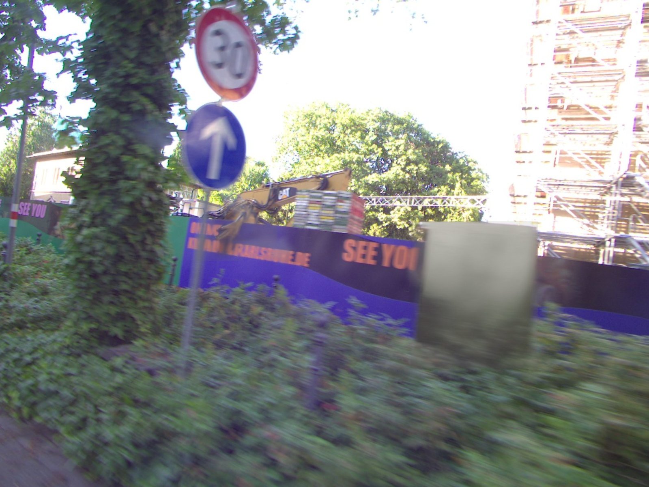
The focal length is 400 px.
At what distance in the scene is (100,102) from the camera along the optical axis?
3704mm

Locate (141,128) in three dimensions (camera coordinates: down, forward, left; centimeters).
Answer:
(-103, 376, 170)

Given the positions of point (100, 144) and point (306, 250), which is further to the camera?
point (306, 250)

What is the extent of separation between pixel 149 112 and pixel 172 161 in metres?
0.87

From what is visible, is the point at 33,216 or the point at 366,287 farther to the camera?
the point at 33,216

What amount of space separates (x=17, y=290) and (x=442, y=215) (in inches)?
1623

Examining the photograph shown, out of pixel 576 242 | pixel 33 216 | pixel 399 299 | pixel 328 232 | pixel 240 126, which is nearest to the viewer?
pixel 240 126

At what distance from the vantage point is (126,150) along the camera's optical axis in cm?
373

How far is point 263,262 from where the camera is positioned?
7.42 m

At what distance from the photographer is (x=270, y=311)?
6.04m

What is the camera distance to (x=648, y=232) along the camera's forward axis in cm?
1572

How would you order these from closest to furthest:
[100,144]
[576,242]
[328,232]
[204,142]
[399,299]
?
1. [204,142]
2. [100,144]
3. [399,299]
4. [328,232]
5. [576,242]

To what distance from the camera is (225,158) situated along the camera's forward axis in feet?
9.45

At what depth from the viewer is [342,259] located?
6.76 m

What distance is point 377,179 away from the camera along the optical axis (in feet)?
123

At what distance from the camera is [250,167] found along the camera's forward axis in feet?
10.1

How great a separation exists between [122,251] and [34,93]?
4.52 ft

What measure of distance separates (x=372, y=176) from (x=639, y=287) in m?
33.8

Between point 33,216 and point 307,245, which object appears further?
point 33,216

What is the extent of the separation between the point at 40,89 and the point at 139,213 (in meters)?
1.66

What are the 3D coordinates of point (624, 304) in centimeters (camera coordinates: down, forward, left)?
(78, 523, -396)

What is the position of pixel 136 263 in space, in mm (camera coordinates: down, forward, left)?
(183, 3726, 1748)

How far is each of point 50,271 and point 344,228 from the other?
5253 millimetres
